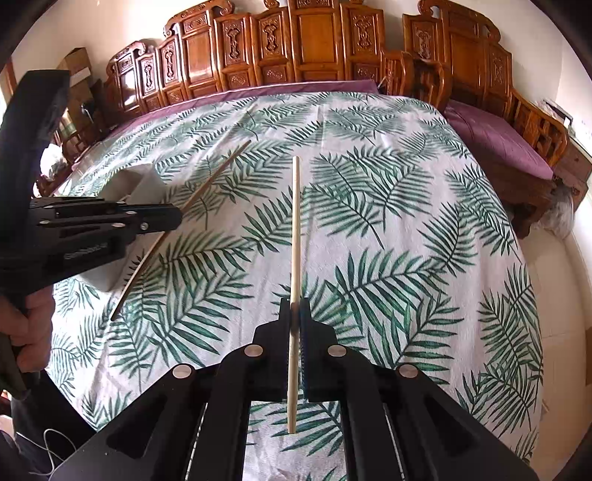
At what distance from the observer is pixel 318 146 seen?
0.353 metres

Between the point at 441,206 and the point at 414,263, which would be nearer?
the point at 414,263

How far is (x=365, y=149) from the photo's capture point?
13.31 inches

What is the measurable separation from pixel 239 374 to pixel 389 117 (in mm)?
521

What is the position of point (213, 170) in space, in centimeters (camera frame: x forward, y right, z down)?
(34.6, -13.5, -11.5)

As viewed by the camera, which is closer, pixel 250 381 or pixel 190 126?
pixel 250 381

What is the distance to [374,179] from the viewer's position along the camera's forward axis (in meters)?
0.292

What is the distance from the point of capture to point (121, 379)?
6.16 inches

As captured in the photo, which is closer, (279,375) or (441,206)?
(279,375)

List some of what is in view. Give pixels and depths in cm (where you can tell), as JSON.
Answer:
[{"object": "leaf-print tablecloth", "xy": [388, 222], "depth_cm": 24.5}, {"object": "pale cream wooden chopstick", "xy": [296, 222]}]

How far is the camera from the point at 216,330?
0.624ft

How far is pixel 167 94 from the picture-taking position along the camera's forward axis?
1141 mm

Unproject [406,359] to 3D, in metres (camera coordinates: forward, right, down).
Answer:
(0.156, 0.092, 0.098)

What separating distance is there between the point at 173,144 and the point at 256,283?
17.15 inches

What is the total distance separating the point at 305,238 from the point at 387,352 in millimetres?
140

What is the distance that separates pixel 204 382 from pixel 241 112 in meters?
0.586

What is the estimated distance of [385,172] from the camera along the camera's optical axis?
298 millimetres

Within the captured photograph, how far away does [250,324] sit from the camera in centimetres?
19.2
